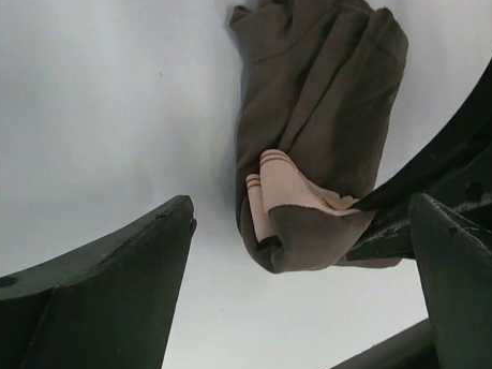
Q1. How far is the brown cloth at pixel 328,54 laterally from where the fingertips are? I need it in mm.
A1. 17 mm right.

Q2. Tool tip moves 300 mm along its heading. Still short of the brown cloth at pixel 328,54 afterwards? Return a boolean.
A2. False

